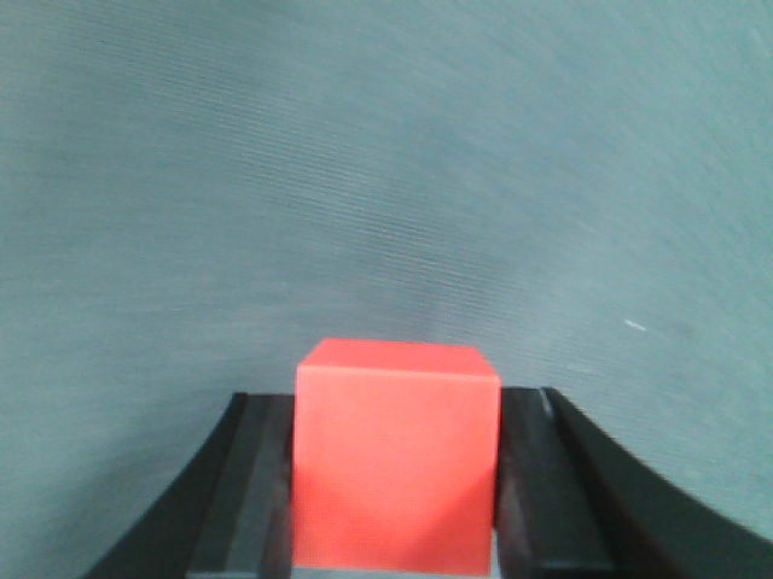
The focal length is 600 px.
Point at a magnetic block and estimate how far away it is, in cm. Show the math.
Location: (397, 452)
Opposite edges: (292, 451), (496, 462)
Size in the image = sqrt((496 - 292)^2 + (462 - 451)^2) = 204 px
Actual size: about 3.4 cm
Distance from the camera = focal length * actual size / size in the image = 600 * 3.4 / 204 = 10.0 cm
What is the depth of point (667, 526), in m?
0.068
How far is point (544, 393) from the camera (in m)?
0.109
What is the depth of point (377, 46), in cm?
15.7
